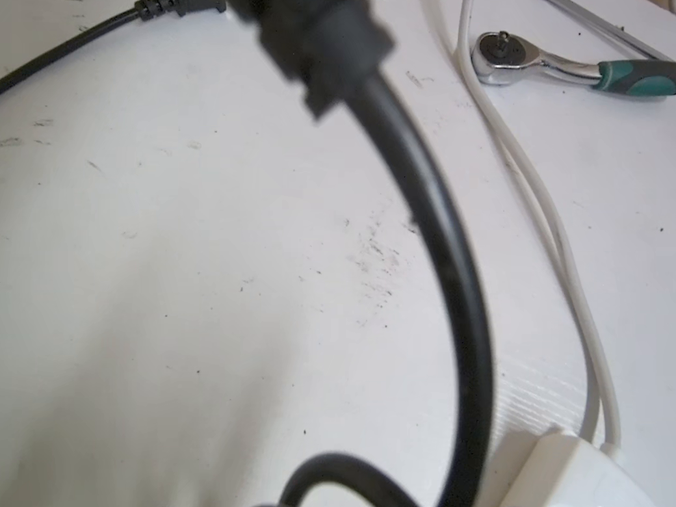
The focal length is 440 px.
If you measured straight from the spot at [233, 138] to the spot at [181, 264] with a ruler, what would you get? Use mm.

Around 69 millimetres.

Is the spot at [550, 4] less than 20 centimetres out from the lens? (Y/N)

N.

